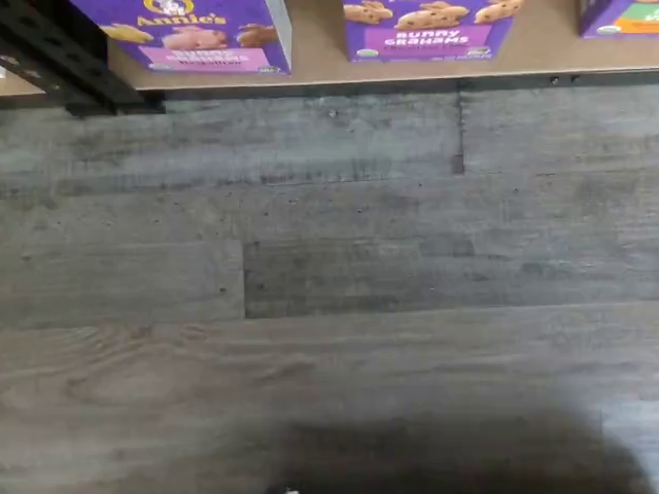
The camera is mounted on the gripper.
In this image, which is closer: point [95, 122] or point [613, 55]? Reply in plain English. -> Point [613, 55].
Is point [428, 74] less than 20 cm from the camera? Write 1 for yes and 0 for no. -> 0
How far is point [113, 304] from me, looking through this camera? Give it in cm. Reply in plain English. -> About 67.5 cm from the camera.
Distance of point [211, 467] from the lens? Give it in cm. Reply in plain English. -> 65.9 cm.
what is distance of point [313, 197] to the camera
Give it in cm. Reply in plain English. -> That's 66.9 cm.
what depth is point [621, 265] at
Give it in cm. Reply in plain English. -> I'd estimate 64.7 cm.
